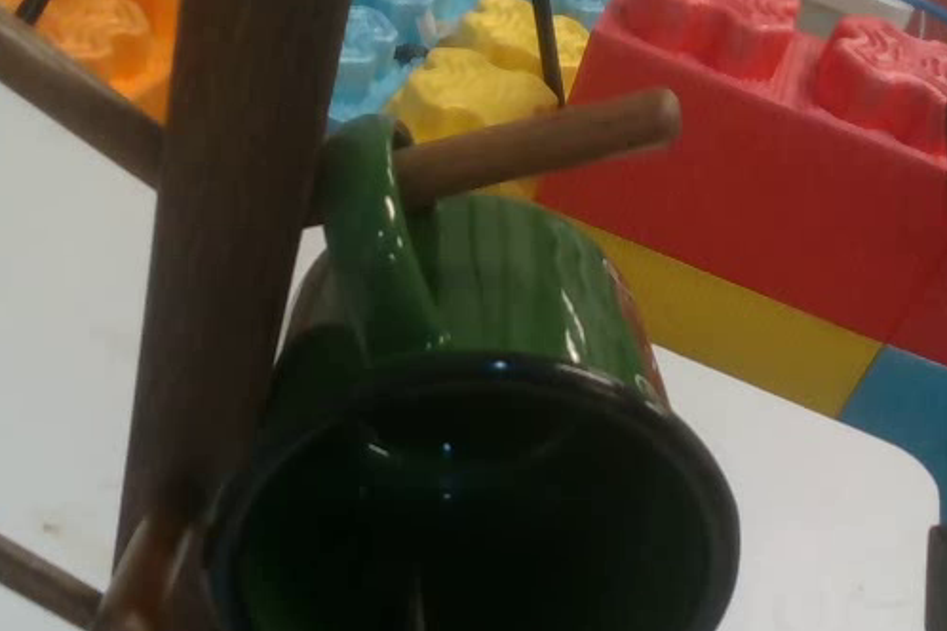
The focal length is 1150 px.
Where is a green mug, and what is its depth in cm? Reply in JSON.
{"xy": [476, 455], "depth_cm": 25.8}
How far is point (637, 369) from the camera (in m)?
0.197
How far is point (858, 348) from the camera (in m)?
0.910
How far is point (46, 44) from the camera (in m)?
0.175
